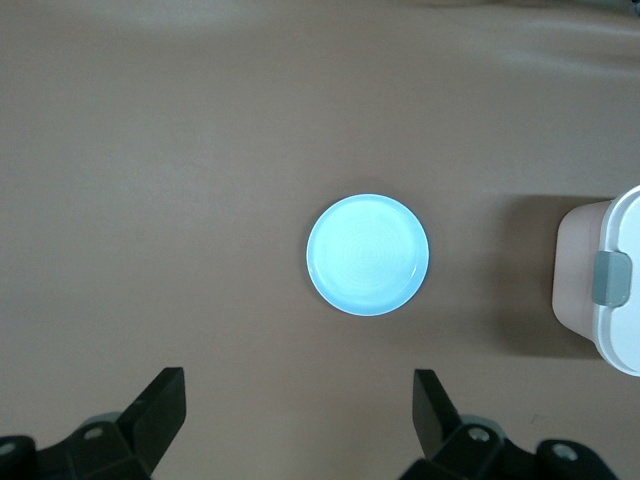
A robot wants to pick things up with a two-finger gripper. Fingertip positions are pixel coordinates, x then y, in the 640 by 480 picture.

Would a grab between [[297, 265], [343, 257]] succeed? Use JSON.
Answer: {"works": true}

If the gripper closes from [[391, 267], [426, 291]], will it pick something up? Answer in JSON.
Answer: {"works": true}

